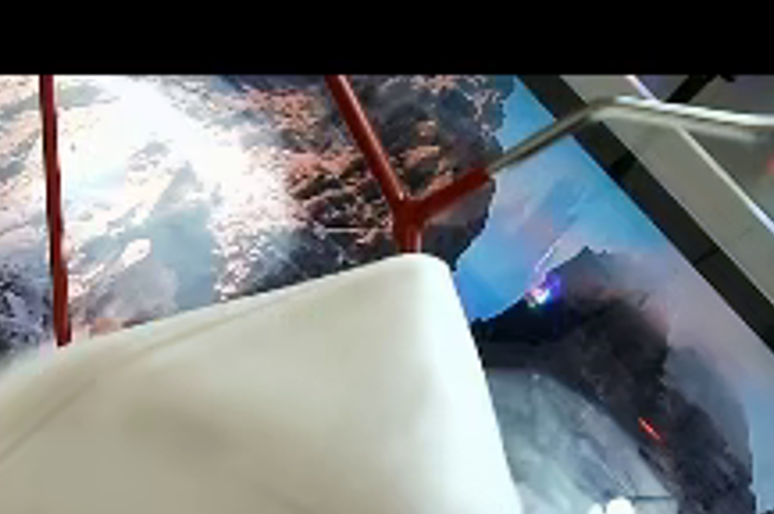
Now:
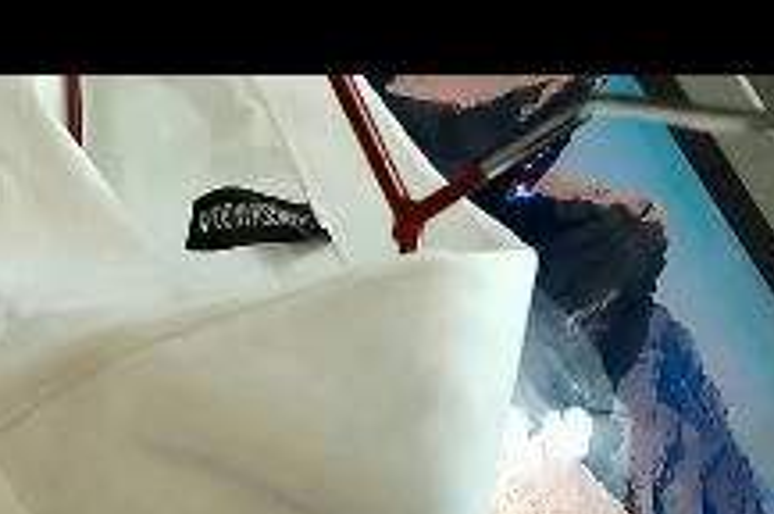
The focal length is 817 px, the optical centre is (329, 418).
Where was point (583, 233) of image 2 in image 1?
[581, 326]
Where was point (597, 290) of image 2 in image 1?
[602, 378]
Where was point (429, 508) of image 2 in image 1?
moved
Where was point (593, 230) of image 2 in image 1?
[590, 322]
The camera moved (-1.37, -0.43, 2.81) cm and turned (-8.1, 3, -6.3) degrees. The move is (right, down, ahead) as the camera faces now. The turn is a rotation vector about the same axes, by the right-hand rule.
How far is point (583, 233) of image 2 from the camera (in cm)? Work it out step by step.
Same point in image 1: (581, 326)
Lens distortion: small
Corrected for the turn = (581, 326) rotated by (8.1, -3, 6.3) degrees = (555, 235)
Shift in x = 555 − 583 = -28 px
Pixels from centre = 555 − 329 = 226 px
Depth = (focal length × move right − pixels from centre × move ahead) / shift = (817 × (-1.37) − 226 × 2.81) / (-28) = (-1119.29 − 635.06) / (-28) = -1754.35 / (-28) = 62.7 cm
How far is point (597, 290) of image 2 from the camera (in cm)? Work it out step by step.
Same point in image 1: (602, 378)
Lens distortion: small
Corrected for the turn = (602, 378) rotated by (8.1, -3, 6.3) degrees = (568, 291)
Shift in x = 568 − 597 = -29 px
Pixels from centre = 568 − 329 = 239 px
Depth = (focal length × move right − pixels from centre × move ahead) / shift = (817 × (-1.37) − 239 × 2.81) / (-29) = (-1119.29 − 671.59) / (-29) = -1790.88 / (-29) = 61.8 cm
